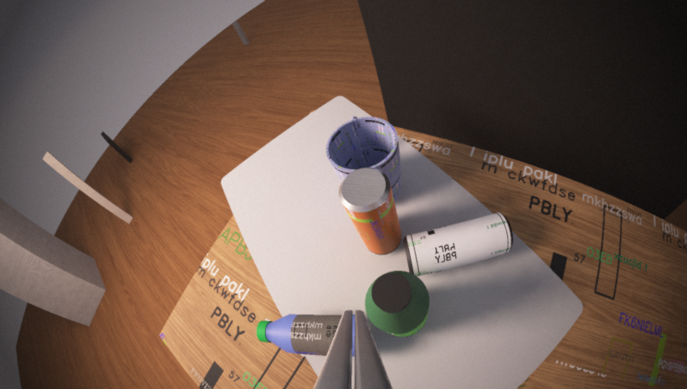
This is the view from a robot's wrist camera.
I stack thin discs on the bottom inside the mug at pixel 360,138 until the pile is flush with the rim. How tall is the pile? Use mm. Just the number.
105
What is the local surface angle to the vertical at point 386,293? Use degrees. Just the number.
90
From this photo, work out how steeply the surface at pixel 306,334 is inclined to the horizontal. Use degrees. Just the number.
2
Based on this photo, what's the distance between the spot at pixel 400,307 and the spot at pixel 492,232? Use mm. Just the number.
171
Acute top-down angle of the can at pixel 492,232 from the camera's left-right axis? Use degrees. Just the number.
5
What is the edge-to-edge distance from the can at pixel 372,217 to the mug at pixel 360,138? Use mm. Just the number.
12
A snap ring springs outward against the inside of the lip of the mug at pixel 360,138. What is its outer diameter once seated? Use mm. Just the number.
86
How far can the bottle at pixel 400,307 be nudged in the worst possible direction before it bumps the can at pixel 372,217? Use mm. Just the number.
55
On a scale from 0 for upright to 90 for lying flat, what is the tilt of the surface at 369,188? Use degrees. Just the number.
90
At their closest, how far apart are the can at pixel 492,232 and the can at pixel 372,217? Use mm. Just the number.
8
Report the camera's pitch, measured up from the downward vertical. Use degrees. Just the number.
36
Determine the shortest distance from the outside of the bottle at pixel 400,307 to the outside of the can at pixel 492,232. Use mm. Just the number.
15
